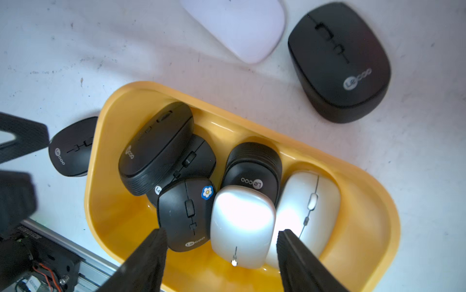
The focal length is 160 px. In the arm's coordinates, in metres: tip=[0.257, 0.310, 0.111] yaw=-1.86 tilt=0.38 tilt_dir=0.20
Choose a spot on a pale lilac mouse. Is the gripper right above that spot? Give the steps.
Pale lilac mouse: at (239, 28)
Where the gripper would land: (238, 198)
Error right in the picture ≈ -0.005 m
Error up in the picture ≈ 0.154 m
Picture right, in the arm's axes = (cos(yaw), sin(yaw)) = (cos(-1.86), sin(-1.86)) = (-0.285, -0.958)
Picture up, in the arm's axes = (-sin(yaw), cos(yaw)) = (0.958, -0.285)
Move = error right * picture right + error up * picture up = -0.005 * (-0.285, -0.958) + 0.154 * (0.958, -0.285) = (0.149, -0.039) m
New position = tip + move = (0.257, 0.310) + (0.149, -0.039) = (0.406, 0.271) m
Length of the move = sqrt(0.149^2 + (-0.039)^2) = 0.154 m
Lined up (within 0.02 m)? 0.154 >= 0.02, so no
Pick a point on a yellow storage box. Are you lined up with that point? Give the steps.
Yellow storage box: at (113, 202)
Where the gripper would land: (238, 198)
Error right in the picture ≈ -0.137 m
Error up in the picture ≈ -0.019 m
Picture right, in the arm's axes = (cos(yaw), sin(yaw)) = (cos(-1.86), sin(-1.86)) = (-0.285, -0.958)
Picture up, in the arm's axes = (-sin(yaw), cos(yaw)) = (0.958, -0.285)
Move = error right * picture right + error up * picture up = -0.137 * (-0.285, -0.958) + (-0.019) * (0.958, -0.285) = (0.021, 0.137) m
New position = tip + move = (0.257, 0.310) + (0.021, 0.137) = (0.278, 0.447) m
Length of the move = sqrt(0.021^2 + 0.137^2) = 0.139 m
Lined up (within 0.02 m)? 0.139 >= 0.02, so no
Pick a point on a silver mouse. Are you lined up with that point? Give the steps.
Silver mouse: at (241, 223)
Where the gripper would land: (238, 198)
Error right in the picture ≈ 0.003 m
Error up in the picture ≈ -0.022 m
Picture right, in the arm's axes = (cos(yaw), sin(yaw)) = (cos(-1.86), sin(-1.86)) = (-0.285, -0.958)
Picture up, in the arm's axes = (-sin(yaw), cos(yaw)) = (0.958, -0.285)
Move = error right * picture right + error up * picture up = 0.003 * (-0.285, -0.958) + (-0.022) * (0.958, -0.285) = (-0.022, 0.003) m
New position = tip + move = (0.257, 0.310) + (-0.022, 0.003) = (0.235, 0.313) m
Length of the move = sqrt((-0.022)^2 + 0.003^2) = 0.022 m
Lined up (within 0.02 m)? 0.022 >= 0.02, so no
